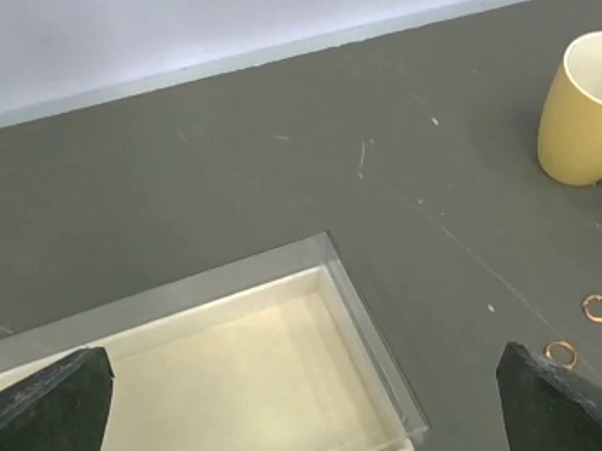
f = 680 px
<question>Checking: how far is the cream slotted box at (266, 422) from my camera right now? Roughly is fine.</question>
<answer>16 inches</answer>
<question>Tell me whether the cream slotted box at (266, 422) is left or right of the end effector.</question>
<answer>Left</answer>
